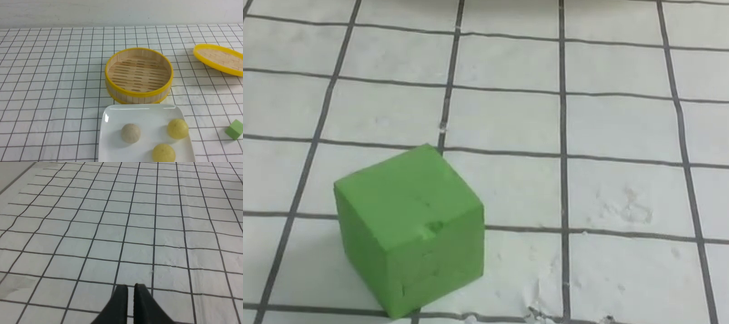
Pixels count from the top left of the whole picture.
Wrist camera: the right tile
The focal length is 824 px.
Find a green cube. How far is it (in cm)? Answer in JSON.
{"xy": [411, 230], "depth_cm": 24.2}
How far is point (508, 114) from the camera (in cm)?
33.9
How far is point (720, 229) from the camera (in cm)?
29.7
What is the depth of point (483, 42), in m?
0.374
